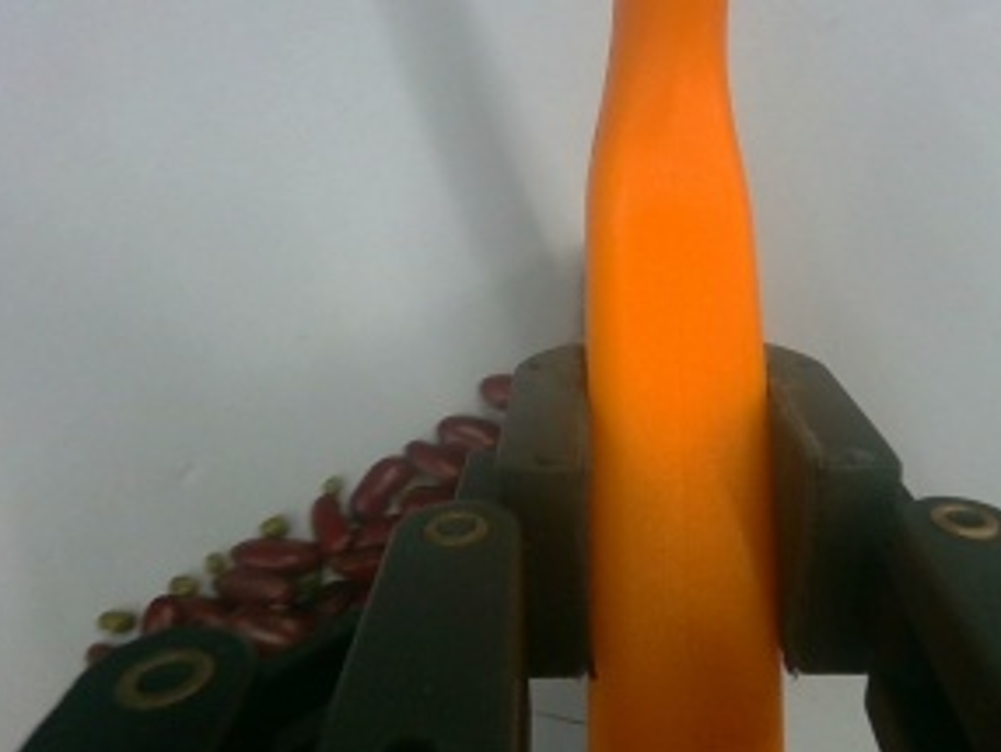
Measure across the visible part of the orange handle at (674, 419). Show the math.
True span ~ 2.0 cm
Edges: (593, 419), (764, 419)
Apparent span = 764 - 593 = 171 px
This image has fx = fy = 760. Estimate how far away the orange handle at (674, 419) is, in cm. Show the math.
Depth = focal length * true span / apparent span = 760 * 2.0 / 171 = 8.9 cm
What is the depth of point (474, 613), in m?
0.061
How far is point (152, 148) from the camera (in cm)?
16.0
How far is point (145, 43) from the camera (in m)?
0.165
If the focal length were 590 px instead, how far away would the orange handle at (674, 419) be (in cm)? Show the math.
Depth = focal length * true span / apparent span = 590 * 2.0 / 171 = 6.9 cm
